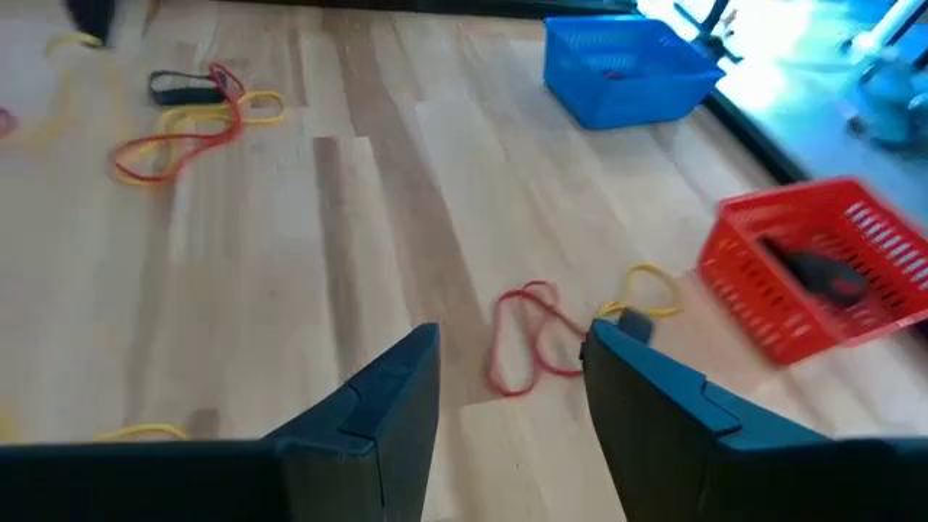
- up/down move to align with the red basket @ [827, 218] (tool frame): Down by 44mm
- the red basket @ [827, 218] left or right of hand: Right
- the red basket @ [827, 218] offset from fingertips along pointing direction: 268mm
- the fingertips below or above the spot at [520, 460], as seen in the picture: Above
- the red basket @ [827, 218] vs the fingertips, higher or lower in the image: Higher
